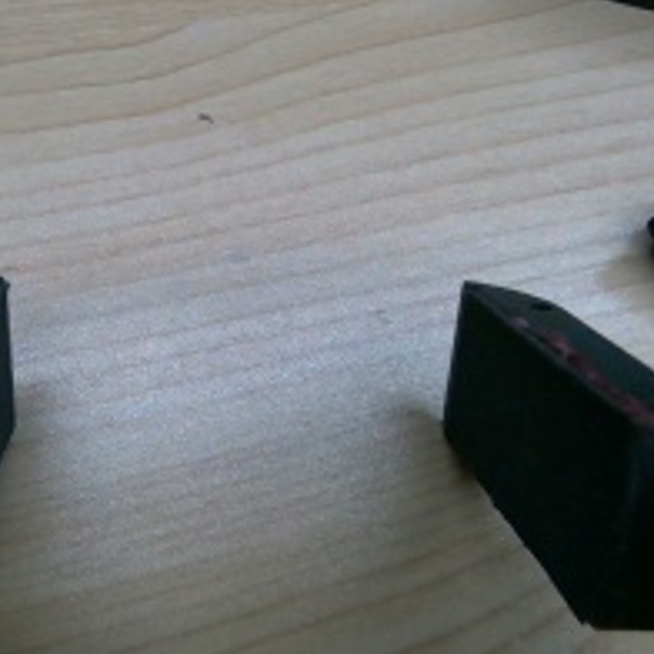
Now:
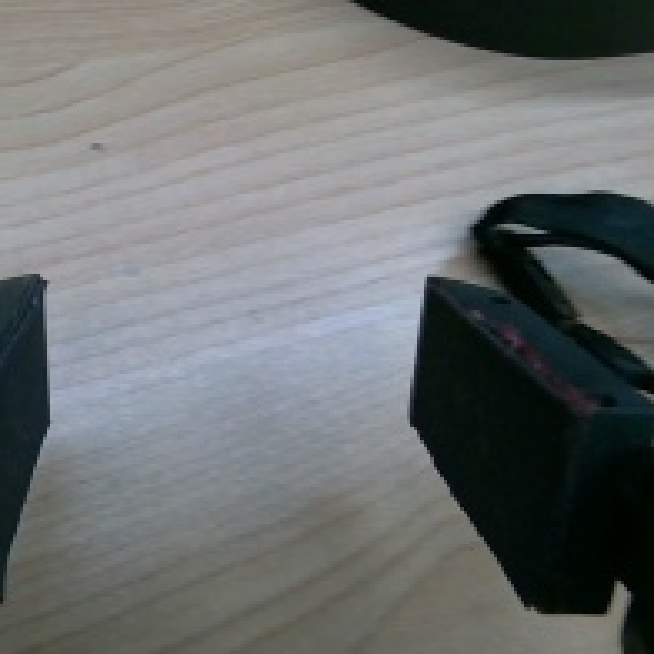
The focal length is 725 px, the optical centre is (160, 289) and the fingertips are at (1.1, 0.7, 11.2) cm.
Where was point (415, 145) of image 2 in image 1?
[574, 123]
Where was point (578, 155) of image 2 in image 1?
out of view
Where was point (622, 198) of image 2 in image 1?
out of view
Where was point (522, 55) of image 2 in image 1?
out of view
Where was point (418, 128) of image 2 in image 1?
[579, 103]
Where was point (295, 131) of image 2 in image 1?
[432, 105]
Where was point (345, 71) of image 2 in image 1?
[492, 37]
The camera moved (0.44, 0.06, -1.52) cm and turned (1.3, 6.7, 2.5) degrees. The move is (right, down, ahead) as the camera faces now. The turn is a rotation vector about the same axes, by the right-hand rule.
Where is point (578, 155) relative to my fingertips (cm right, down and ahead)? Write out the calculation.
Same point in image 1: out of view, so can't triangulate
Depth by eye ≈ 16.2 cm
Right of the camera = (x − centre x) × depth ÷ focal length = (578 − 160) × 16.2 ÷ 725 = 9.3 cm
Down from the camera = (y − centre y) × depth ÷ focal length = (155 − 289) × 16.2 ÷ 725 = -3.0 cm
From the fingertips = (right, down, depth) − fingertips = (9.3, -3.0, 16.2) − (1.1, 0.7, 11.2) = (8.2, -3.7, 5.0) cm
If I closed now, would that point be between the fingertips? no
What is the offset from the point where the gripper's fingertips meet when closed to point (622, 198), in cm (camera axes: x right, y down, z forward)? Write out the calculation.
Same point in image 1: out of view, so can't triangulate
Depth by eye ≈ 13.3 cm
Right of the camera = (x − centre x) × depth ÷ focal length = (622 − 160) × 13.3 ÷ 725 = 8.5 cm
Down from the camera = (y − centre y) × depth ÷ focal length = (198 − 289) × 13.3 ÷ 725 = -1.7 cm
From the fingertips = (right, down, depth) − fingertips = (8.5, -1.7, 13.3) − (1.1, 0.7, 11.2) = (7.4, -2.4, 2.1) cm
If I closed now, would that point be between the fingertips? no
